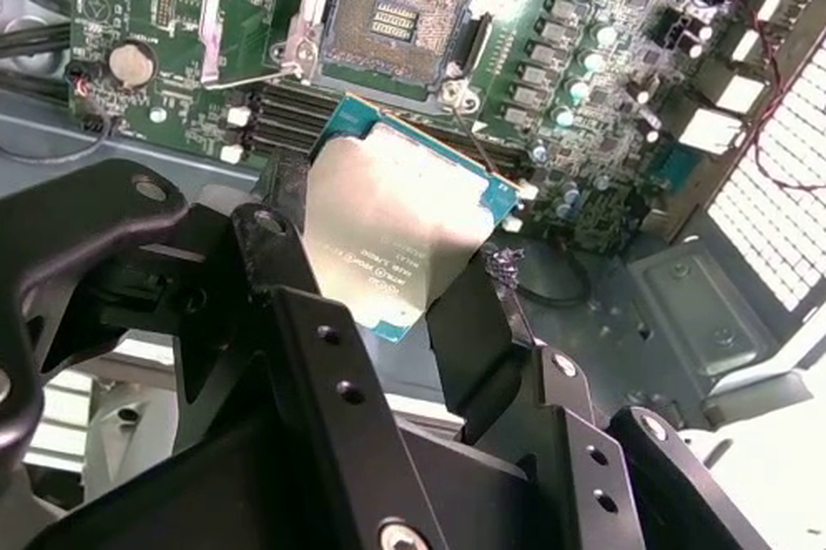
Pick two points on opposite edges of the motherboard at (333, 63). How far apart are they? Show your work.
Real size ≈ 31.1 cm
Edge pixels: (72, 63), (762, 63)
Size in the image = 762 − 72 = 690 px
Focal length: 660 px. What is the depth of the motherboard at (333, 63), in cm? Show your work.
Distance = focal length × real size ÷ size in the image = 660 × 31.1 ÷ 690 = 29.7 cm
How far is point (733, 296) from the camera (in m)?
0.270
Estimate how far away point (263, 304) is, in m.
0.092
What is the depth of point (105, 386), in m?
0.449
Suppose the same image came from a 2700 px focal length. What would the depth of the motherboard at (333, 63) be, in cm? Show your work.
Distance = focal length × real size ÷ size in the image = 2700 × 31.1 ÷ 690 = 121.7 cm
